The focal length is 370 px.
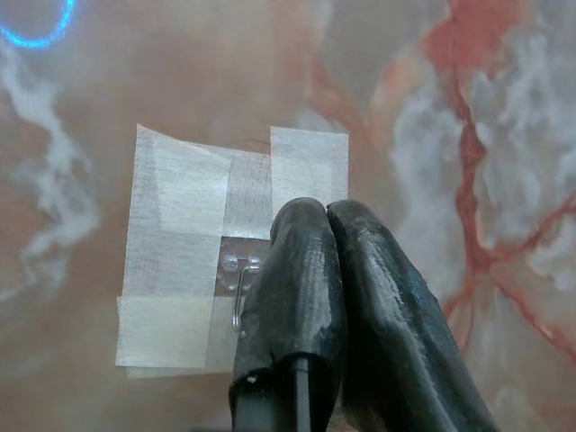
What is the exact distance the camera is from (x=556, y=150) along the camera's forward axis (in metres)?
0.192

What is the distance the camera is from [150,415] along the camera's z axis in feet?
0.468

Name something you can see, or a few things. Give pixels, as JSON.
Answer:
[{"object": "clear hook", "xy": [238, 280]}]

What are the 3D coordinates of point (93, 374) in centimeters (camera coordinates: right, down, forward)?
(-7.3, 6.3, 13.4)

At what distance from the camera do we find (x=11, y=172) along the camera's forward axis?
0.119 metres

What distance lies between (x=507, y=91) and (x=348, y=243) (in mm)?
157

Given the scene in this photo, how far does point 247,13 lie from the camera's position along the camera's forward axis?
13.8 centimetres

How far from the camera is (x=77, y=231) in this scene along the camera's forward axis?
0.418 feet

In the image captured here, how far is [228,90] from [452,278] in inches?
5.65

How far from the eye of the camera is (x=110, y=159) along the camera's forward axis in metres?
0.128

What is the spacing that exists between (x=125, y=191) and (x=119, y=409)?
8.5 centimetres

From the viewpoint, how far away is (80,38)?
0.121 metres

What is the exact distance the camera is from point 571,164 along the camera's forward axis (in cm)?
19.5

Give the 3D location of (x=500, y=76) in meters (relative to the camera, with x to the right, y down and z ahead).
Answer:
(0.105, -0.065, 0.177)

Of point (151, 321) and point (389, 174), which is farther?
point (389, 174)

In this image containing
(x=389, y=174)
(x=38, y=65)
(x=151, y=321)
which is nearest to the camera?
(x=38, y=65)

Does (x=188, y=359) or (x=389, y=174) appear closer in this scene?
(x=188, y=359)

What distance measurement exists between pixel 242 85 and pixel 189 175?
0.041m
